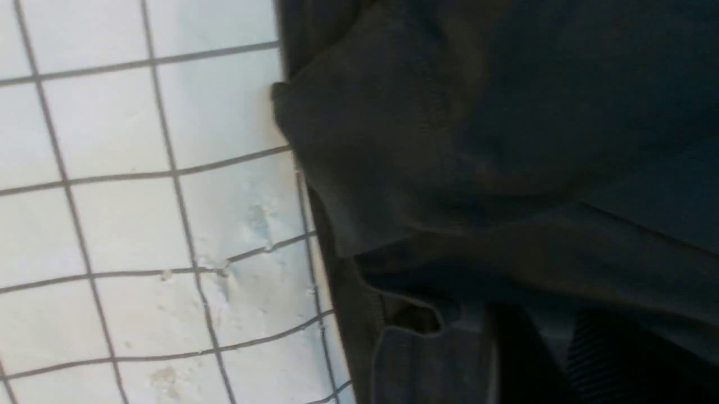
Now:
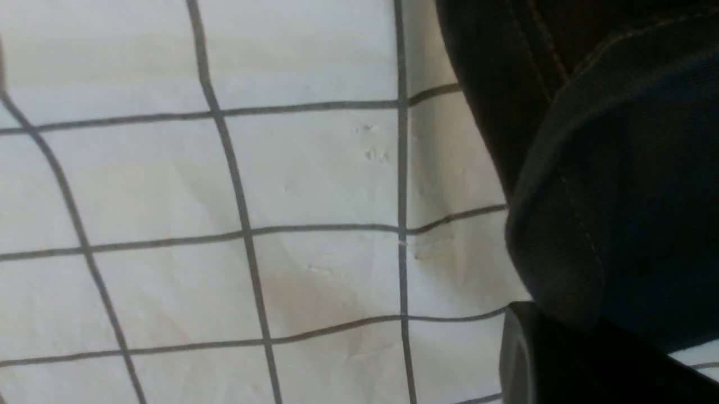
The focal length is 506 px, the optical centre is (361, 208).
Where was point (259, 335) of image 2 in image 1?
out of view
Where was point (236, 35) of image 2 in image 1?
out of view
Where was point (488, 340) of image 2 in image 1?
out of view
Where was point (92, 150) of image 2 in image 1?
out of view
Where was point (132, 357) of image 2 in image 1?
out of view
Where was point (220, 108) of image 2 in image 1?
out of view
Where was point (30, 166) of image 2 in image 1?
out of view
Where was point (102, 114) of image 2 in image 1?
out of view
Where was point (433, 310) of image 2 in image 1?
out of view
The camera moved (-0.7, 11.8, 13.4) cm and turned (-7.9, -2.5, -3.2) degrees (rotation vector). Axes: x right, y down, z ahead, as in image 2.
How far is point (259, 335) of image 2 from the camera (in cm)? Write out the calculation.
Match in image 1: out of view, so can't triangulate
Estimated depth ≈ 17.3 cm
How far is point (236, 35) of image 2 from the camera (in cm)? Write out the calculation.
Match in image 1: out of view, so can't triangulate
Estimated depth ≈ 12.6 cm
